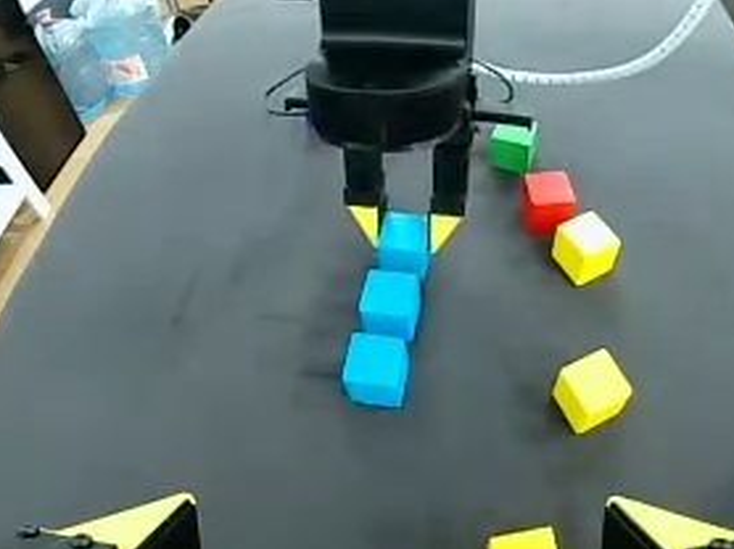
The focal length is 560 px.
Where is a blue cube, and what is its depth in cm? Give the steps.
Location: (376, 370)
Endpoints: (371, 405), (380, 337)
Apparent size = sqrt((380 - 371)^2 + (405 - 337)^2) = 69 px
Real size: about 3.9 cm
Depth = focal length * real size / apparent size = 560 * 3.9 / 69 = 31.7 cm
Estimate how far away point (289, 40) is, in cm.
56.8
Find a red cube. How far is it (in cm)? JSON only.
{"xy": [550, 204], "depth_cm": 35.7}
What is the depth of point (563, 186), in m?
0.36
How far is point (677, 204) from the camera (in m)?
0.39
